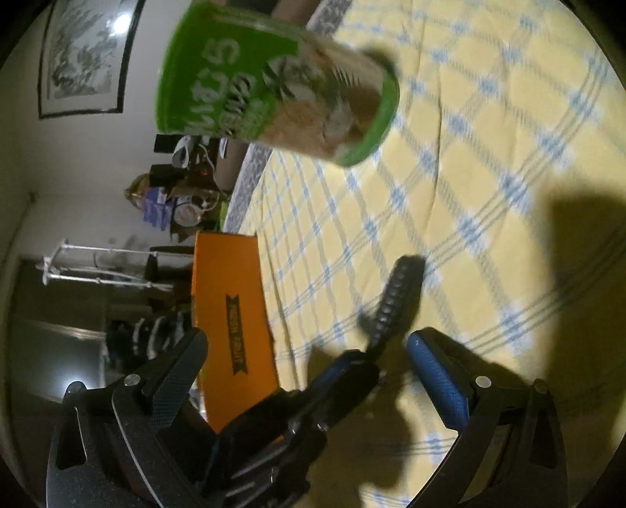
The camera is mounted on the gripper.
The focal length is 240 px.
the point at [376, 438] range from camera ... 4.8 in
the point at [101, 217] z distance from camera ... 60.1 in
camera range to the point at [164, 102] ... 3.6 in
